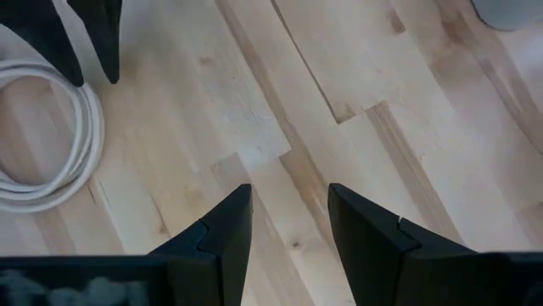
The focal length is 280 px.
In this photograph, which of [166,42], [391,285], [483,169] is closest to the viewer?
[391,285]

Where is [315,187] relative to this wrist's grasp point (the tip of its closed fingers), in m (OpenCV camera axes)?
(0.028, 0.011, 0.124)

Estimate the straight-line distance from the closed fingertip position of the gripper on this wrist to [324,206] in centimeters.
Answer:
13.1

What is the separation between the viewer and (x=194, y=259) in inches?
2.16

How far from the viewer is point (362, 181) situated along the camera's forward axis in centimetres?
22.9

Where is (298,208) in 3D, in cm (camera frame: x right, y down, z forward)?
(2.4, 4.8, 23.5)

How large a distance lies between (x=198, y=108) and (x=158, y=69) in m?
0.053

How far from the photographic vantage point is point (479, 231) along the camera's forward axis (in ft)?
0.713

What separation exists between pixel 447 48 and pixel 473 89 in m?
0.040

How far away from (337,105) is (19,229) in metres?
0.320

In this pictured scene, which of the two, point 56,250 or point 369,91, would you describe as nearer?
point 369,91

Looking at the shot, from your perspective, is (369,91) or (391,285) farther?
(369,91)

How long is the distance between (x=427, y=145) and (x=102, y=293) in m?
0.243

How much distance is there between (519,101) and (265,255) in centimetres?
24.0

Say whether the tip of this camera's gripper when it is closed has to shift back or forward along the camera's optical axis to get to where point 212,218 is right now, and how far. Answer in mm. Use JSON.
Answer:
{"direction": "back", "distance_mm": 33}

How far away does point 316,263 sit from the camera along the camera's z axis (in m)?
0.232

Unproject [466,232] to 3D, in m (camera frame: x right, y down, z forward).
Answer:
(0.158, 0.064, 0.219)

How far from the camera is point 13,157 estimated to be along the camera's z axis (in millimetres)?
265

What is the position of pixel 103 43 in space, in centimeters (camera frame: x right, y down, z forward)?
(-12.9, -8.4, 21.1)

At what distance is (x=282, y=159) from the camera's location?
0.778 ft

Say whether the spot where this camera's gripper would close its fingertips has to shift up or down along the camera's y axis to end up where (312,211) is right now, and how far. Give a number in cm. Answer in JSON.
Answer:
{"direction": "down", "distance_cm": 3.1}

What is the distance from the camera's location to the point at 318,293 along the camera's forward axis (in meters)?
0.231

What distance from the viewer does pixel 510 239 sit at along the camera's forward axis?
0.214m

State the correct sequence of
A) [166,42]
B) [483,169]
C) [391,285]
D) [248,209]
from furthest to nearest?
[166,42] → [483,169] → [248,209] → [391,285]

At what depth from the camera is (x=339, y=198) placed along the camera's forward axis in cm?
10.1

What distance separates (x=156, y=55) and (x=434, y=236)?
25.9cm

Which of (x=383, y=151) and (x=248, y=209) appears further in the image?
(x=383, y=151)
